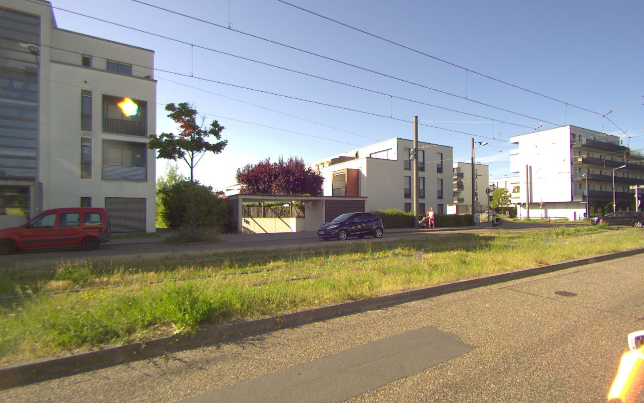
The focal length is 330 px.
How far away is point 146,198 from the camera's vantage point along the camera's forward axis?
21794 mm

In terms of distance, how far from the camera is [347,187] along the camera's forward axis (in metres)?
32.9

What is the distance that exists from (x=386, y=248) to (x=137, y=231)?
14.8 meters

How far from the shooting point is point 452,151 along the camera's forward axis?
4062 centimetres

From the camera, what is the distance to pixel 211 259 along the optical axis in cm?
931

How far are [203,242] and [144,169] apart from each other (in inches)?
426

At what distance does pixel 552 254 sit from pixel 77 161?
23.8 m

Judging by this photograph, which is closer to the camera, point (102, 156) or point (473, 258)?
point (473, 258)

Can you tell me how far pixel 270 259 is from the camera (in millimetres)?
8992

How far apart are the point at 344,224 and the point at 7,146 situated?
19.1 meters

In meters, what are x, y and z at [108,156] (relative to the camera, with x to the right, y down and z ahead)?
(-14.31, -3.00, 21.90)

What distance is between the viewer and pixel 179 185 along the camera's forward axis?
25.8 m

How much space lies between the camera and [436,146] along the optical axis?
38723mm

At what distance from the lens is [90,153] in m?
20.1

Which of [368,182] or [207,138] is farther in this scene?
[368,182]

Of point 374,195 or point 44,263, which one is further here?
point 374,195

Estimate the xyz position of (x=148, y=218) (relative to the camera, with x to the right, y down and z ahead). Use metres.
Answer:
(-11.65, 0.93, 21.84)

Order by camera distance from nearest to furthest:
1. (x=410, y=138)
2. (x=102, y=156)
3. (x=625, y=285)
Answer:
1. (x=625, y=285)
2. (x=102, y=156)
3. (x=410, y=138)

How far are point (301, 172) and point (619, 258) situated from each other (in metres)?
26.0

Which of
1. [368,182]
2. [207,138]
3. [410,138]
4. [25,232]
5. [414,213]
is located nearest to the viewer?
[25,232]

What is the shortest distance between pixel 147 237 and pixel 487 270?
15.7 m

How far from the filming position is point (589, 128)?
6401 cm

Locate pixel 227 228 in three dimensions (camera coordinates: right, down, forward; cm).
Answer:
(-661, 160, 2245)
